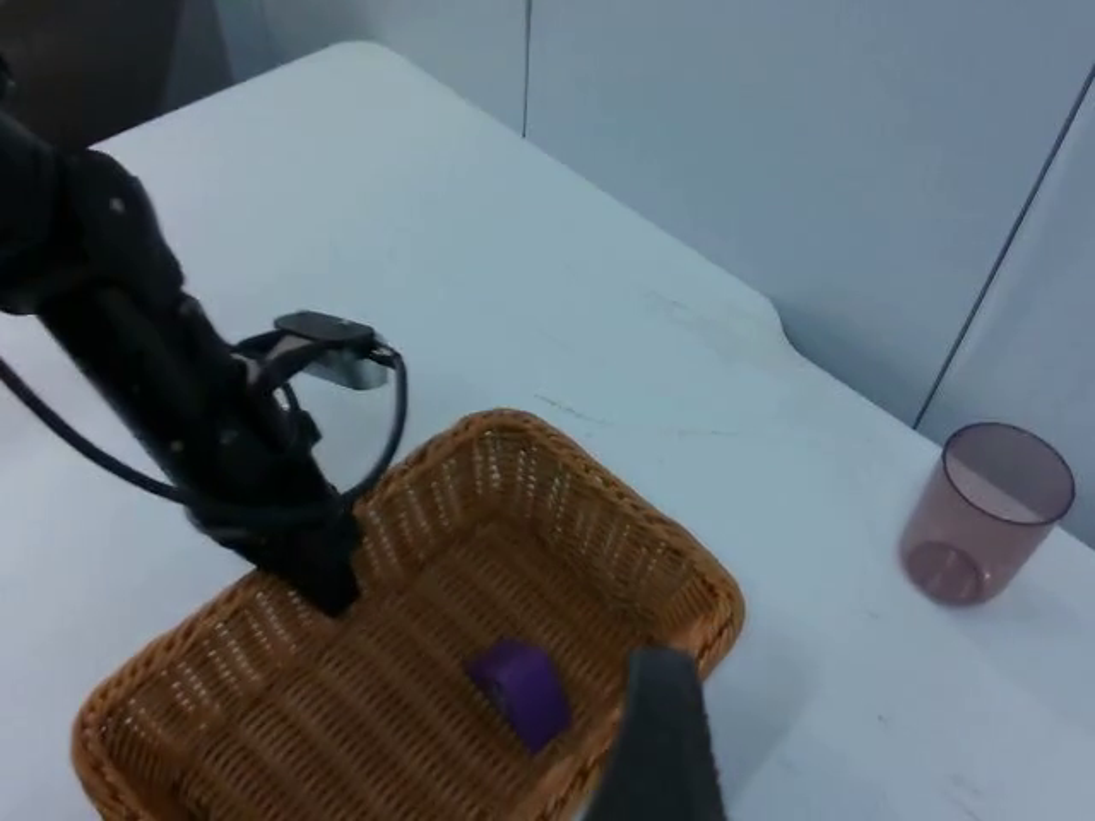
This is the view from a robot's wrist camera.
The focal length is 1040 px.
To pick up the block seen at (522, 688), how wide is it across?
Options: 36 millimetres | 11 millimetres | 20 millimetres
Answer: 36 millimetres
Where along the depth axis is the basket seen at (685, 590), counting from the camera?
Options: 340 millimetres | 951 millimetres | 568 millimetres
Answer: 568 millimetres
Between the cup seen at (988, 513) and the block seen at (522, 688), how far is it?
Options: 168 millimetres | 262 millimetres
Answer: 262 millimetres
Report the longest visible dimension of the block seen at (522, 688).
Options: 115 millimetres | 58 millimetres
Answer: 58 millimetres
